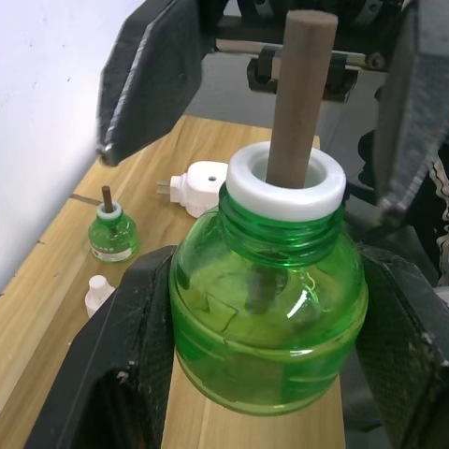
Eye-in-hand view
With focus locked on the green liquid bottle at (268, 318), does the white mosquito repellent heater sit in front of the focus or behind the focus?
behind the focus
Treated as a south-up map, would the green liquid bottle at (268, 318) lie to the south of the white mosquito repellent heater?
no
In a re-render with exponential distance fog, which would show stronger contrast, the white mosquito repellent heater or the green liquid bottle at (268, 318)?
the green liquid bottle
